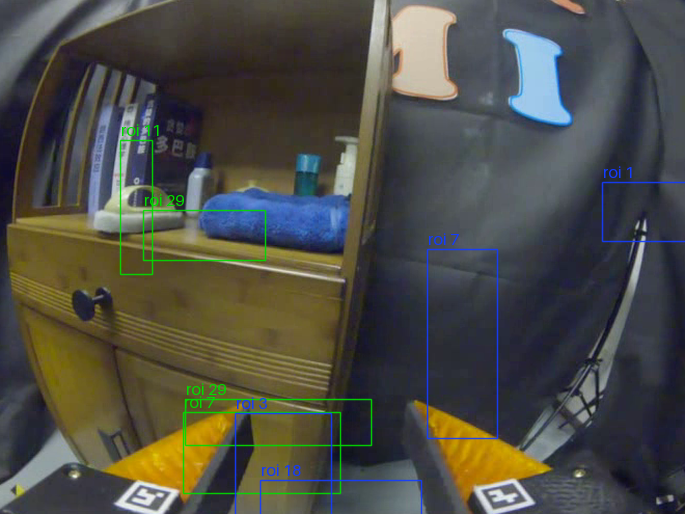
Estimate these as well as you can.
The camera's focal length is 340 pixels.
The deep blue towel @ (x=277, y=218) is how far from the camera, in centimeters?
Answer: 34.0 cm
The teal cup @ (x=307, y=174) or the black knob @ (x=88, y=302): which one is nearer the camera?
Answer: the black knob
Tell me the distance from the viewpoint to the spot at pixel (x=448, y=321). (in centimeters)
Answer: 70.9 cm
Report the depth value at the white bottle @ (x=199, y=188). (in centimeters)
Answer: 57.7 cm
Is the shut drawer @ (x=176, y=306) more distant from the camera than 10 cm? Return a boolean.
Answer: true
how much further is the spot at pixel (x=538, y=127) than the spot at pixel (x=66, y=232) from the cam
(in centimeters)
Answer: 27.9 cm
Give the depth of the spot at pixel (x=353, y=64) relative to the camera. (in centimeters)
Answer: 55.6 cm
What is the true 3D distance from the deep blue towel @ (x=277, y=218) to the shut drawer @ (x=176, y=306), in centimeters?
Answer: 14.6 cm
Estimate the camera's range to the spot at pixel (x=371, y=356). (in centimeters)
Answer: 73.5 cm
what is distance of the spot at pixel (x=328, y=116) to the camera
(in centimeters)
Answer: 61.6 cm
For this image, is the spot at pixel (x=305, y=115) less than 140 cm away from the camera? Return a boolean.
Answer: true
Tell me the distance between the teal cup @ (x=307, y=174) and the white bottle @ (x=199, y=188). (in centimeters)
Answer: 20.4 cm
